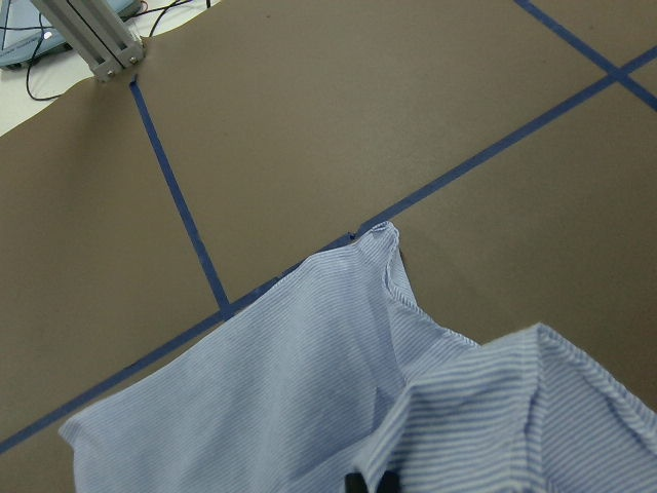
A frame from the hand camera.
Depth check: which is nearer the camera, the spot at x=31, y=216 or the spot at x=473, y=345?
The spot at x=473, y=345.
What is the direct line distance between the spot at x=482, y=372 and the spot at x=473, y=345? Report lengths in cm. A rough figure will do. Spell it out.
Sixteen centimetres.
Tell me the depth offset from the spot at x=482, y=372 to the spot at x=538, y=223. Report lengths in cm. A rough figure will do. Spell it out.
Nineteen centimetres.
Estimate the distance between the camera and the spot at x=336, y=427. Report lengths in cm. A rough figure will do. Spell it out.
Thirty-four centimetres.
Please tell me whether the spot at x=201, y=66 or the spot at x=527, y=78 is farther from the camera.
The spot at x=201, y=66.
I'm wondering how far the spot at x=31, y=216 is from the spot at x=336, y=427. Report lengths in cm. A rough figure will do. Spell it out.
Forty-two centimetres.
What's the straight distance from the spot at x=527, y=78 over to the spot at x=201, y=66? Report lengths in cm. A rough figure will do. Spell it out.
Thirty-six centimetres.
